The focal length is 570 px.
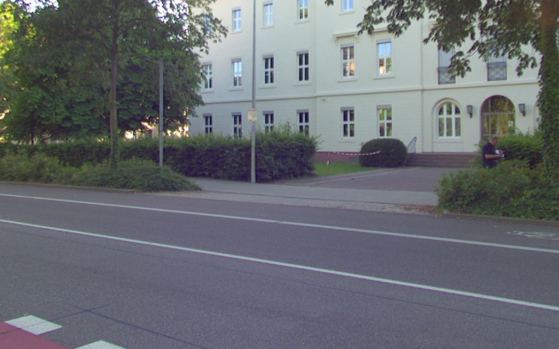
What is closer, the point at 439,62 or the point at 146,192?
the point at 146,192

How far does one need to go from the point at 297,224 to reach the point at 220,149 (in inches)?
517

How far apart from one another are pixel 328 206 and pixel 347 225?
3.89 meters

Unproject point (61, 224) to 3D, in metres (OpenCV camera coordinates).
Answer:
(-3.99, 0.88, 10.30)

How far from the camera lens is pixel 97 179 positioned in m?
19.4

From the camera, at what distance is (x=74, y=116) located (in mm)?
31981

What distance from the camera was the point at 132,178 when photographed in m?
18.6

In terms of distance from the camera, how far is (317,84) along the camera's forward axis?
39053mm

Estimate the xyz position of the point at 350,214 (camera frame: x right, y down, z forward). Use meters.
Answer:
(1.55, 0.84, 12.92)

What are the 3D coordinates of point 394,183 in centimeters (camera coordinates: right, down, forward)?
(445, 31, 2279)

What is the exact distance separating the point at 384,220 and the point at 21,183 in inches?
623

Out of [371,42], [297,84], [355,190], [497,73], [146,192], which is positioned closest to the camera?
[146,192]

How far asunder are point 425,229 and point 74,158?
74.6 ft

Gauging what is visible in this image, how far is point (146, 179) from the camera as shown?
60.8ft

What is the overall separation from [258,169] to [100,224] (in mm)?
12521

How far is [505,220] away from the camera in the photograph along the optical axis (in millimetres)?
11738

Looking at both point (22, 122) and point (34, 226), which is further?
point (22, 122)

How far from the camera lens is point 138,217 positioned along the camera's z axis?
11475 mm

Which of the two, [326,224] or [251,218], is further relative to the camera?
[251,218]

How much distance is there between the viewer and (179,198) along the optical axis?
55.6 feet

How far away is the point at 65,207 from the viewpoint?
13551 millimetres

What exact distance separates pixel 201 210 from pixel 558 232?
7188 millimetres

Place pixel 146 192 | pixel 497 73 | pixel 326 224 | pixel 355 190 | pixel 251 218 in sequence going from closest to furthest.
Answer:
pixel 326 224 < pixel 251 218 < pixel 146 192 < pixel 355 190 < pixel 497 73
